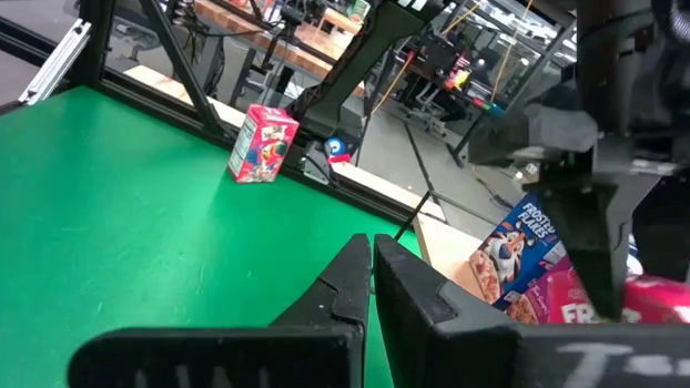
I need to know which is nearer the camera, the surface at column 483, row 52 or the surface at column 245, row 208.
surface at column 245, row 208
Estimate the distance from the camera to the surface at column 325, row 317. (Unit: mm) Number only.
61
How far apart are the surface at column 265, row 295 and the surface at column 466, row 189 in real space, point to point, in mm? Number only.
3754
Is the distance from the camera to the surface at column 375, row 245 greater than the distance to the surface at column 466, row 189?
no
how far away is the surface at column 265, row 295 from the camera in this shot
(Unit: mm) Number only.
432
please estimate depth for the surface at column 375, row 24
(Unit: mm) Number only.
468
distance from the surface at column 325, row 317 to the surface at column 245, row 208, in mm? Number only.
504
